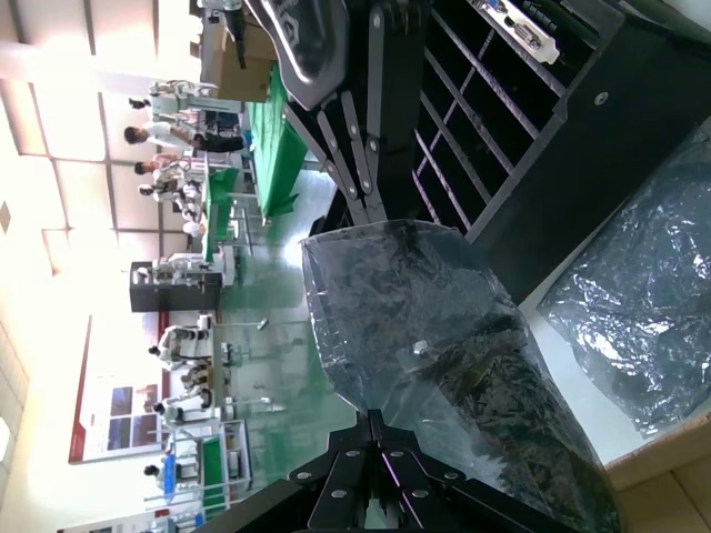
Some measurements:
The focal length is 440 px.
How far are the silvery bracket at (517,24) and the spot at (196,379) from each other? 5.08 meters.
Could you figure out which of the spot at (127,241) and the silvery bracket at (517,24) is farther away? The spot at (127,241).
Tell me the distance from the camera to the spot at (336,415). 3.34 meters.
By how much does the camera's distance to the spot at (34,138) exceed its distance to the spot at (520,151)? 6.18 meters.
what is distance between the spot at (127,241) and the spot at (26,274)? 1.79 meters.
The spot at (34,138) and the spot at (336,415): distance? 6.55 meters.
